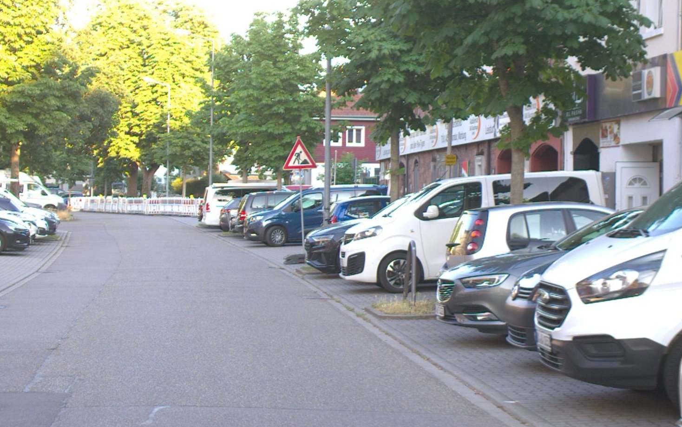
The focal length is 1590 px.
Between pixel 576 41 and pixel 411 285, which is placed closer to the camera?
pixel 576 41

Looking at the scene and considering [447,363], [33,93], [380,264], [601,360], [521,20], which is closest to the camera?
[601,360]

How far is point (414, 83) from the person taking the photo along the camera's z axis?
31884 millimetres

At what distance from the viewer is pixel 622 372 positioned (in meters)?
11.1

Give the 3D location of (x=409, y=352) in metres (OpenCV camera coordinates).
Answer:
(0.75, 1.51, 17.47)

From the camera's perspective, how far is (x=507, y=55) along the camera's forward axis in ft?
70.8

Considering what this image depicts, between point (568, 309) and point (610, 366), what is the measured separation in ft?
2.39

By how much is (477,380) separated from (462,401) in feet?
4.57

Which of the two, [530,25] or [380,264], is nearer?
[530,25]

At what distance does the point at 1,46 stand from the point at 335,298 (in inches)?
1069

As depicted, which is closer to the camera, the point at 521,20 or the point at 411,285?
the point at 521,20

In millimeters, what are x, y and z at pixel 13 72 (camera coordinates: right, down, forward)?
(-10657, -4550, 51518)

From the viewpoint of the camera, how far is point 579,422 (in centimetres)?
1178

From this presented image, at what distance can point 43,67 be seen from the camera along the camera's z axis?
5248cm

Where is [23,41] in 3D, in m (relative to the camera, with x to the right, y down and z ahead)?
(-10.47, -5.63, 52.31)

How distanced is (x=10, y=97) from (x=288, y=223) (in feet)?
33.7

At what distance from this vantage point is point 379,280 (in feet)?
86.1

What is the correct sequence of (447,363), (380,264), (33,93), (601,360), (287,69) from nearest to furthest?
1. (601,360)
2. (447,363)
3. (380,264)
4. (33,93)
5. (287,69)

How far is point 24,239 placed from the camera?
40.4m

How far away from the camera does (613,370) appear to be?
11.2 metres

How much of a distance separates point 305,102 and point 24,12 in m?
11.1

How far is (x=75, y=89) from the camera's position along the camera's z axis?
54.3 meters

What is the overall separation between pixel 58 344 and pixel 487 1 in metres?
7.04
